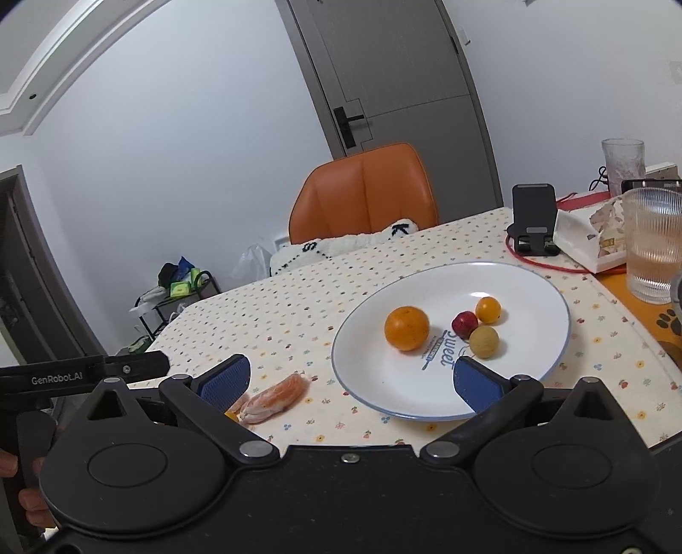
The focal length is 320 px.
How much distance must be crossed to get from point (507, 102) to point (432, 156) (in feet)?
1.819

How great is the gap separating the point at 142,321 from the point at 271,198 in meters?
1.305

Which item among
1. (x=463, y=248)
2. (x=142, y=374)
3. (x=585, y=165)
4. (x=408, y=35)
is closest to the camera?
(x=142, y=374)

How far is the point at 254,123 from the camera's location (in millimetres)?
1587

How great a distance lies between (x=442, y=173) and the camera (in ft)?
5.503

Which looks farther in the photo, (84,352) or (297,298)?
(84,352)

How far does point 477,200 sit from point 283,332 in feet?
5.422

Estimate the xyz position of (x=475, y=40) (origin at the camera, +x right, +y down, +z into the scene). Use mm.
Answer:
(613, -1189, 1142)

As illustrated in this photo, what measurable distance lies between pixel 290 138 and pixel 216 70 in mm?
649

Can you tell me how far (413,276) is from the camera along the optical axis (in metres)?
0.348

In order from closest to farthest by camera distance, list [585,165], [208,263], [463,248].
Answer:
[463,248], [585,165], [208,263]

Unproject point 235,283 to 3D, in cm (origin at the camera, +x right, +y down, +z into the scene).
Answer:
(-76.3, 0.8, 200.6)

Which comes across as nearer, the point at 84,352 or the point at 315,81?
the point at 315,81

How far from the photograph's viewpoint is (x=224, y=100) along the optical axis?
4.987 feet

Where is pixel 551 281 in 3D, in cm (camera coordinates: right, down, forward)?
(22.6, -0.1, 30.8)

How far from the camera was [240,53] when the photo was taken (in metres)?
1.395

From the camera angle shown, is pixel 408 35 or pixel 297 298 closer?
pixel 297 298

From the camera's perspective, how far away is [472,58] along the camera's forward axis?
1.283m

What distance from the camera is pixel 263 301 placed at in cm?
53.0

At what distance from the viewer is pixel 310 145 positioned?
1.643 meters

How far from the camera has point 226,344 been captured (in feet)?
1.431

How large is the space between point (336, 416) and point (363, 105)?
166.2 cm

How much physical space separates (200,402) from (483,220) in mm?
551
